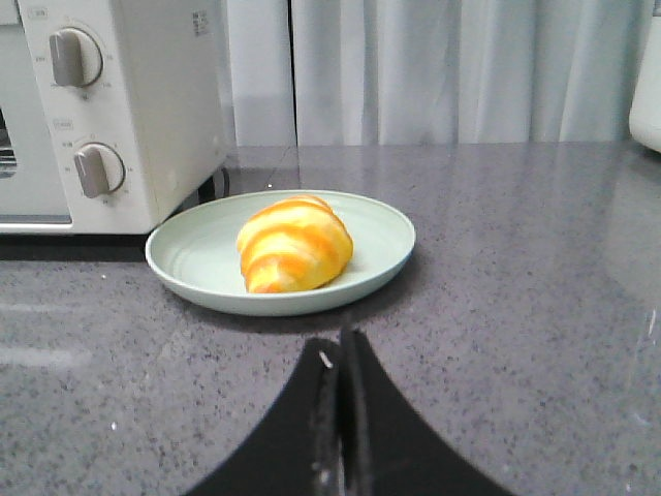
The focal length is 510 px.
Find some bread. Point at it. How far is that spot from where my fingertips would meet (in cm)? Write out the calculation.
Where the fingertips would meet: pixel (340, 375), depth ≈ 11.7 cm
Bread: pixel (294, 245), depth ≈ 33.1 cm
Forward = object depth - fingertip depth = 33.1 - 11.7 = 21.4 cm
Right of the fingertips ≈ -2.4 cm
Down from the fingertips ≈ -2.6 cm
Distance = √(forward² + right² + down²) = √(21.4² + (-2.4)² + (-2.6)²) = 21.7 cm
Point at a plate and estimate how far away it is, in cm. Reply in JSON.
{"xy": [191, 253], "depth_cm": 39.7}
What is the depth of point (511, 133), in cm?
73.1
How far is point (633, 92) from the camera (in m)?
0.701
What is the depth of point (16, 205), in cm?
38.9
